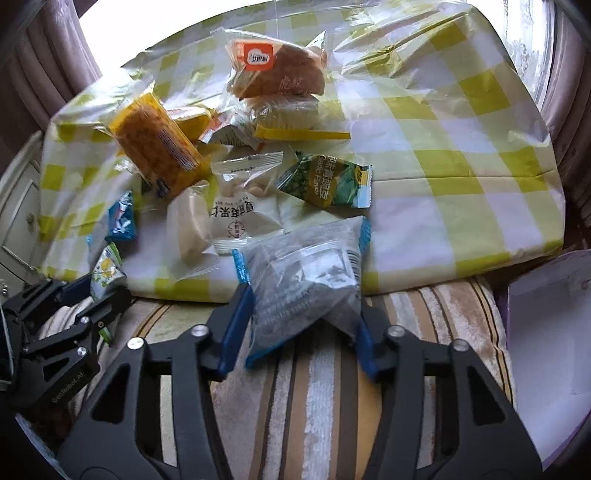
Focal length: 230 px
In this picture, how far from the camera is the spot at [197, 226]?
14.9 cm, roughly.
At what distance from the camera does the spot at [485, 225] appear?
The camera is 13.3 cm from the spot at [485, 225].
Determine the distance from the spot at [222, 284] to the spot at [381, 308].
About 10.3 cm.
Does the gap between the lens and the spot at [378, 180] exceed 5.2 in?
yes
